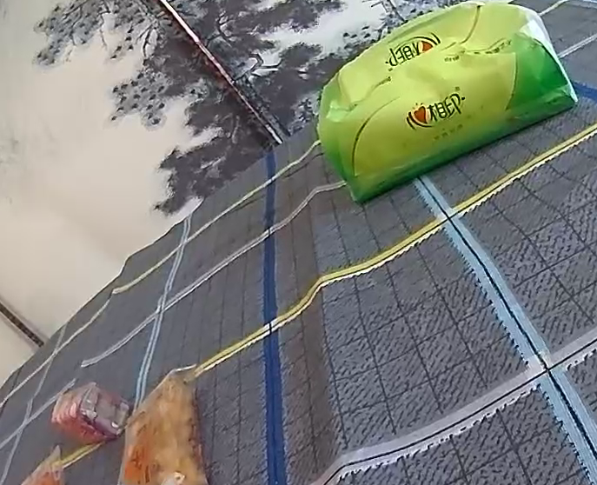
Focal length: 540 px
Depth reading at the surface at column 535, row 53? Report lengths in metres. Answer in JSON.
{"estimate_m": 0.235}
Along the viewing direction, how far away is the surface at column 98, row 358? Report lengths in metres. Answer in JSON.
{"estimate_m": 0.413}
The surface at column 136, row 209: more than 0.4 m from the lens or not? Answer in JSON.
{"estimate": true}
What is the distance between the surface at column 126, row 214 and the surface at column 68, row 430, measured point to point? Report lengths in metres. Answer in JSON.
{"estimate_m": 0.449}
